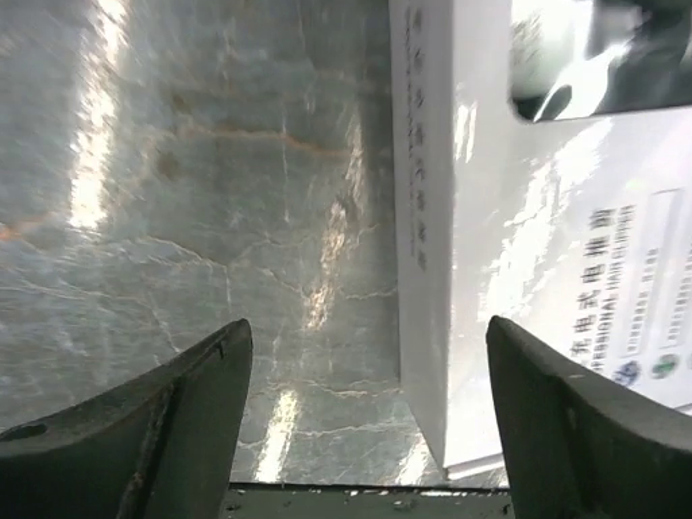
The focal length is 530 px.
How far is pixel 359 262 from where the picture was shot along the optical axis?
0.784 ft

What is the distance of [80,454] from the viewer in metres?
0.066

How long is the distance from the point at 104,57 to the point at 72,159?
39 millimetres

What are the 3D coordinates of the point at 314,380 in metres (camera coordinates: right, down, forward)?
(-0.015, 0.060, 0.262)

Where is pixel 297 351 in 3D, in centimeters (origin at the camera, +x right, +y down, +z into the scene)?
(-2.3, 4.4, 25.2)

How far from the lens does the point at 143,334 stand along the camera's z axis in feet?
0.758

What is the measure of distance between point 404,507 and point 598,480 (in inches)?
10.51

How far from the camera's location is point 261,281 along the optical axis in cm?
23.2

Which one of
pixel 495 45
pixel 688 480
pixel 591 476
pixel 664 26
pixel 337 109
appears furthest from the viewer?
pixel 337 109

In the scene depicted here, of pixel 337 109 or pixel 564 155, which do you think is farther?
pixel 337 109

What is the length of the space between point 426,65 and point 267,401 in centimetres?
17.4

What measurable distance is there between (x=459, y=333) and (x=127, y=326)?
0.139 meters

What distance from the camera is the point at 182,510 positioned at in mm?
98

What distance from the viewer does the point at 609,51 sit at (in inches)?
6.57

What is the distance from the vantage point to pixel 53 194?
7.85 inches

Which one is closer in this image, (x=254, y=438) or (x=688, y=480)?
(x=688, y=480)

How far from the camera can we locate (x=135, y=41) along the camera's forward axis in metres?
0.184

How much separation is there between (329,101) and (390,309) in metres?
0.101

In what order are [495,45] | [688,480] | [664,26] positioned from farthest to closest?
[664,26] → [495,45] → [688,480]

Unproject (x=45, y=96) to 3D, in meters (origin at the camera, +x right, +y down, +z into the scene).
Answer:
(-0.102, -0.056, 0.185)

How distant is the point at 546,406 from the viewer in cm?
9.7

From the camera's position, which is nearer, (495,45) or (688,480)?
(688,480)

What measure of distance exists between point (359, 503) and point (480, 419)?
12.9 centimetres
